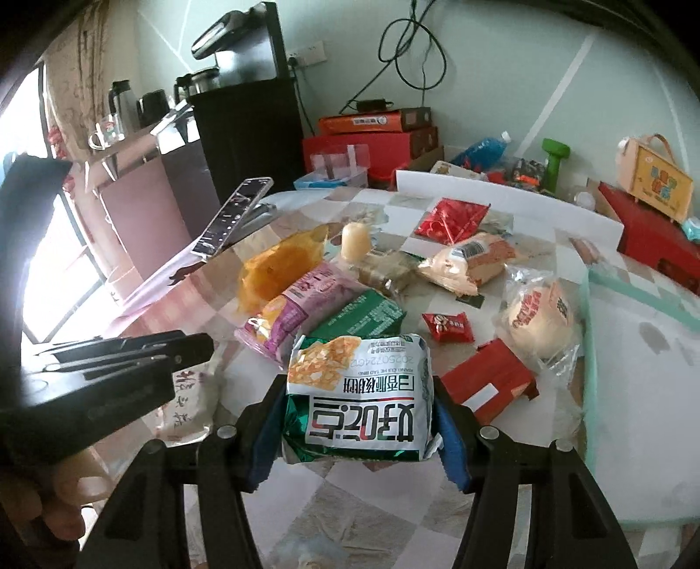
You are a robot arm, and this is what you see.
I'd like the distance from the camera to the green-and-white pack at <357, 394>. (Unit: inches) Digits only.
3.9
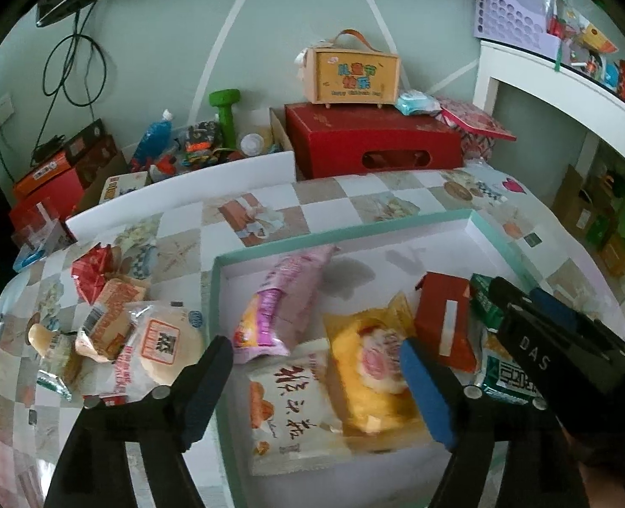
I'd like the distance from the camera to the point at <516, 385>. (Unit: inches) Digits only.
4.9
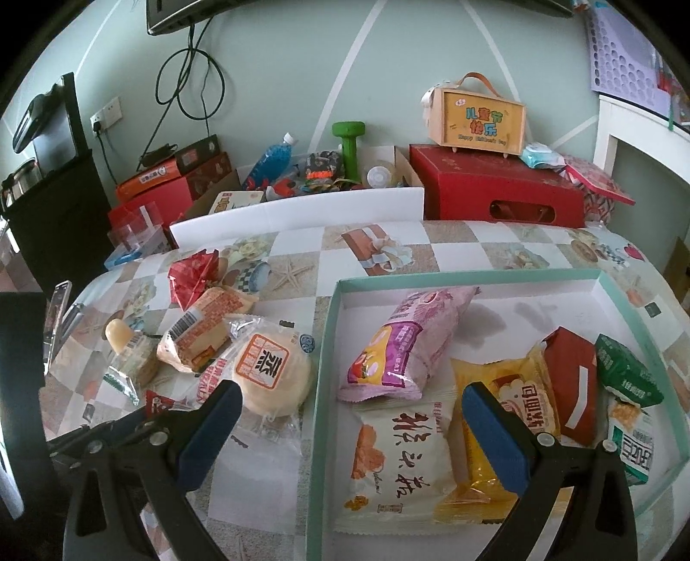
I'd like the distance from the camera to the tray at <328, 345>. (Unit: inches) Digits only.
7.1
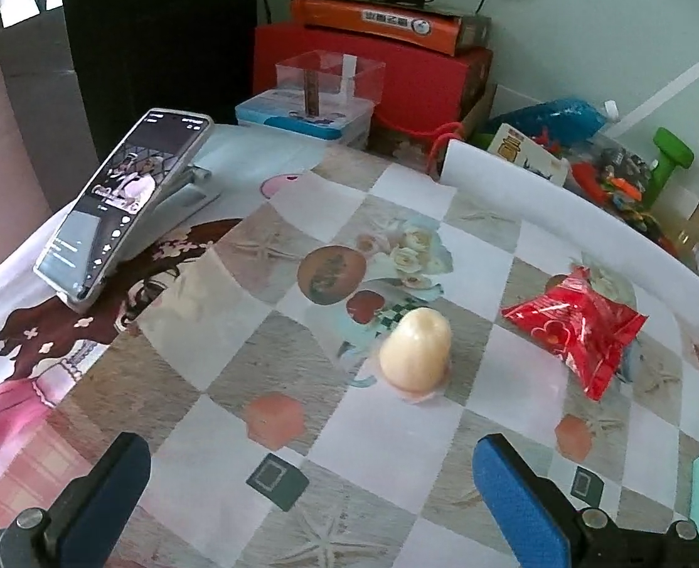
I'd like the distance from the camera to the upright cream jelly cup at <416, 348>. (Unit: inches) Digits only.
7.3
